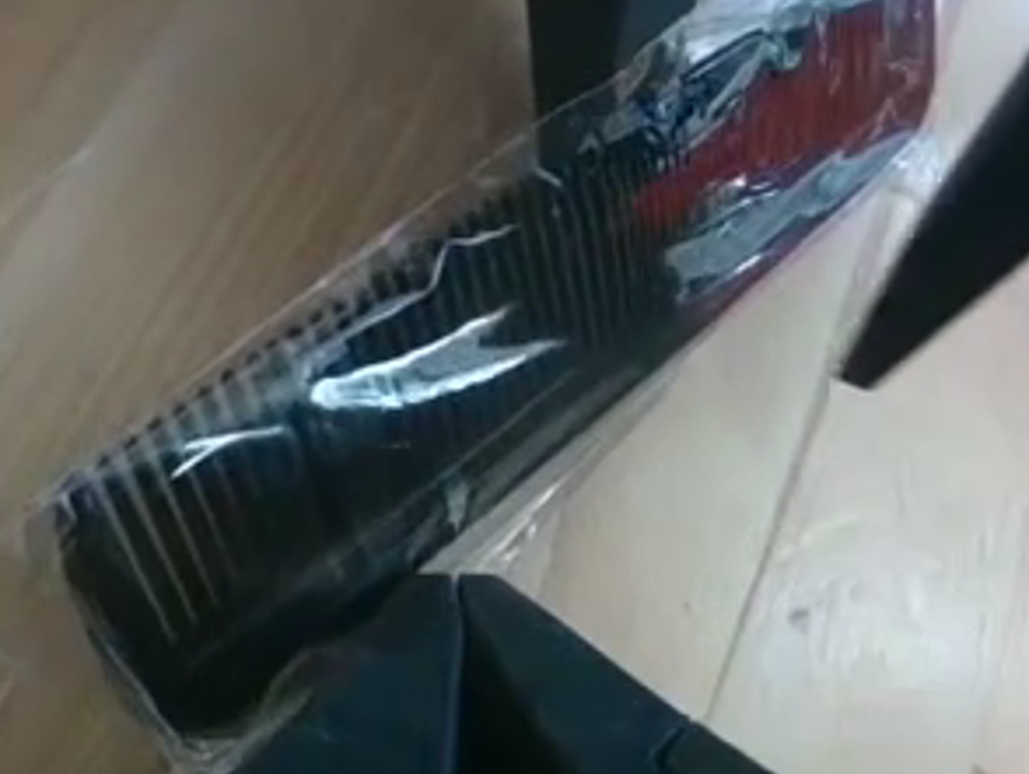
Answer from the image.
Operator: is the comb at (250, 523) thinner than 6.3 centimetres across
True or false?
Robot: true
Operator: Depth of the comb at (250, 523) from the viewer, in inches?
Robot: 4.1
